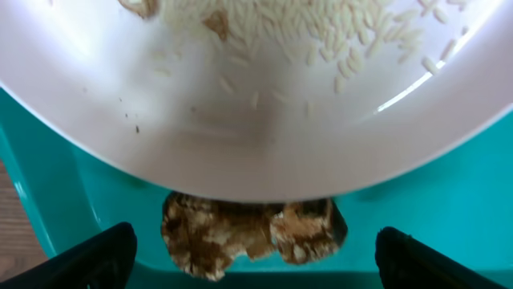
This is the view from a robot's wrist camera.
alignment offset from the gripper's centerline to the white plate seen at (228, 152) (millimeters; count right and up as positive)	[-10, 27]
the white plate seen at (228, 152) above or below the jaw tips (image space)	above
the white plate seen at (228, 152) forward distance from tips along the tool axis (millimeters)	16
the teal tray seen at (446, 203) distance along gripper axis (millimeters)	15
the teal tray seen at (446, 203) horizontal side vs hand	right
